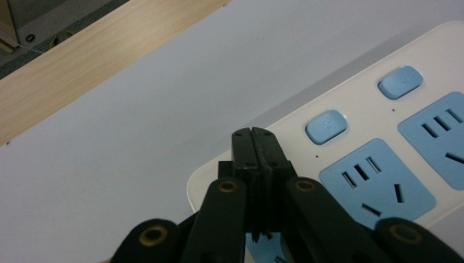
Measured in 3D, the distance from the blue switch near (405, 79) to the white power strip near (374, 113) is 22mm.
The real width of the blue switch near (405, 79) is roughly 11mm.
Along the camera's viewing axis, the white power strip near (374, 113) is 110mm out.
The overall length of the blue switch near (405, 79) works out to 19mm.
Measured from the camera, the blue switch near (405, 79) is 111mm away.
